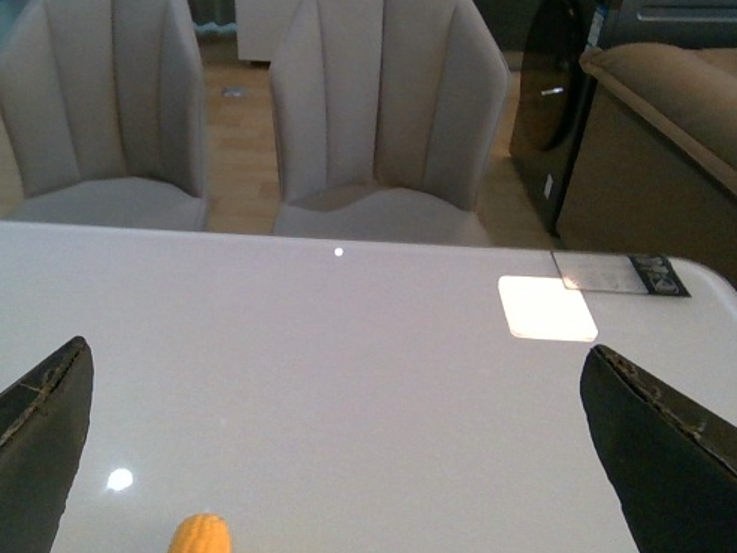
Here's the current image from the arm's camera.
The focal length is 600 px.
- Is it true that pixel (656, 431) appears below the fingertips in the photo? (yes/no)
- Yes
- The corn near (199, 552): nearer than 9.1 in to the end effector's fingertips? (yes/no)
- No
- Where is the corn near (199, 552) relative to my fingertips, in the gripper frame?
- 2.5 in left; 11.4 in down; 5.6 in forward
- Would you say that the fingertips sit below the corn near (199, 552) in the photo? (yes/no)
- No
